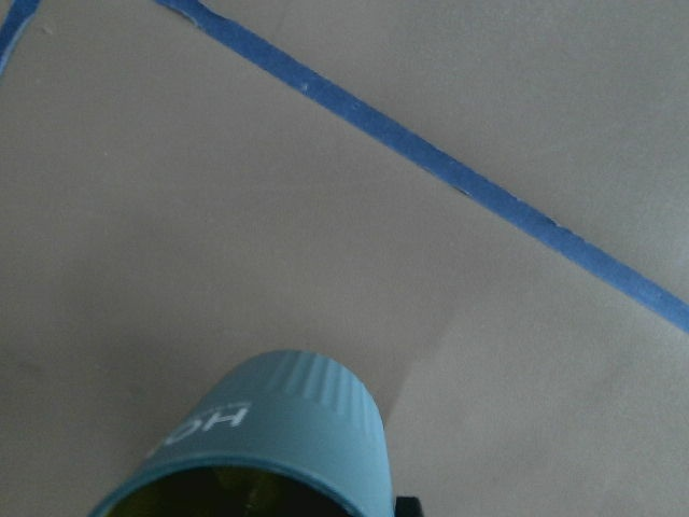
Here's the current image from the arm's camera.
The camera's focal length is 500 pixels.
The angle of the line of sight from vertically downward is 9 deg.
